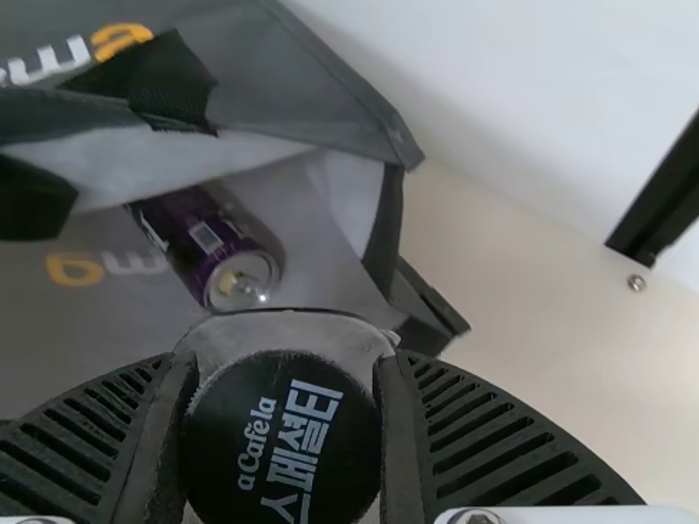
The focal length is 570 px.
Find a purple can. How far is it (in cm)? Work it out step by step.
Location: (229, 272)
Edge pixels: (177, 274), (232, 220)
Apparent size = sqrt((232 - 177)**2 + (274 - 220)**2) = 77 px
Real size ~ 5.1 cm
Distance from the camera = focal length * real size / apparent size = 570 * 5.1 / 77 = 37.8 cm
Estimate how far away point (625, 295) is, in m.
0.432
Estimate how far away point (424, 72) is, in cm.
42.6
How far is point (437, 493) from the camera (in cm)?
7.8
